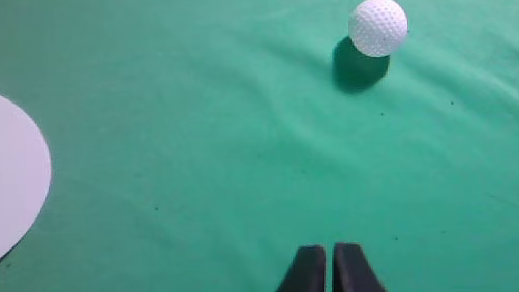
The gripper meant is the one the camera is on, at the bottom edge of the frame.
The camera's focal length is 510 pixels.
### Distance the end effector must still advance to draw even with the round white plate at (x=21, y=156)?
Something like 0.178 metres.

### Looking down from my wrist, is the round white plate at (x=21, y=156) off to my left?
Yep.

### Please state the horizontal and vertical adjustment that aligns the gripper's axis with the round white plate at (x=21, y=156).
It's 0.181 metres left and 0.039 metres down in the gripper's frame.

